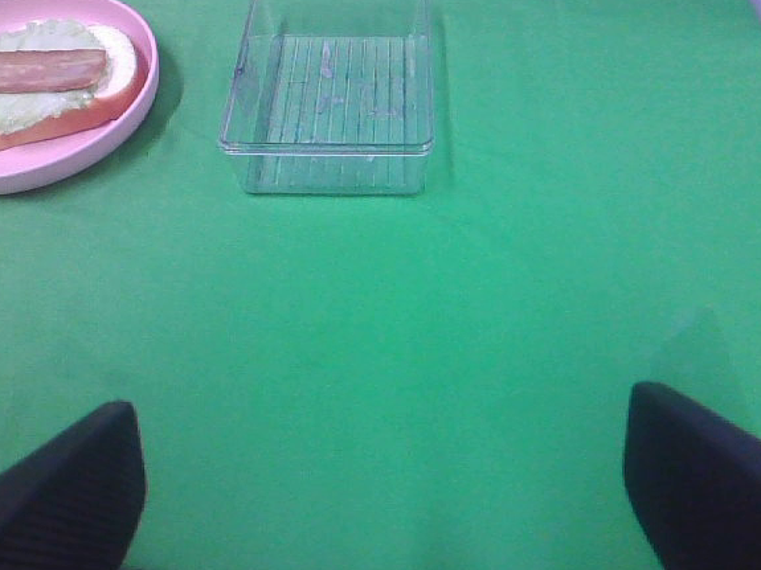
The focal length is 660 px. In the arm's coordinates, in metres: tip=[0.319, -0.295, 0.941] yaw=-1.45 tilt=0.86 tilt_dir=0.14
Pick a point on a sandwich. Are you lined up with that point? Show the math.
Sandwich: pixel (31, 98)
Where the gripper would land if lowered vertically: (372, 556)
Error right in the image ≈ -0.235 m
Error up in the image ≈ 0.293 m
Image right, in the arm's axes = (cos(yaw), sin(yaw)) = (cos(-1.45), sin(-1.45)) = (0.121, -0.993)
Image up, in the arm's axes = (-sin(yaw), cos(yaw)) = (0.993, 0.121)
Move = error right × image right + error up × image up = -0.235 × (0.121, -0.993) + 0.293 × (0.993, 0.121) = (0.263, 0.269) m
Goal = tip + move = (0.319, -0.295) + (0.263, 0.269) = (0.582, -0.026) m
Length of the move = √(0.263² + 0.269²) = 0.376 m
Lined up (within 0.02 m)? 0.376 ≥ 0.02, so no
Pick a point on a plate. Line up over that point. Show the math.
Plate: pixel (72, 171)
Where the gripper would land if lowered vertically: (372, 556)
Error right in the image ≈ -0.199 m
Error up in the image ≈ 0.239 m
Image right, in the arm's axes = (cos(yaw), sin(yaw)) = (cos(-1.45), sin(-1.45)) = (0.121, -0.993)
Image up, in the arm's axes = (-sin(yaw), cos(yaw)) = (0.993, 0.121)
Move = error right × image right + error up × image up = -0.199 × (0.121, -0.993) + 0.239 × (0.993, 0.121) = (0.213, 0.227) m
Goal = tip + move = (0.319, -0.295) + (0.213, 0.227) = (0.532, -0.068) m
Length of the move = √(0.213² + 0.227²) = 0.311 m
Lined up to begin with (within 0.02 m)? 0.311 ≥ 0.02, so no
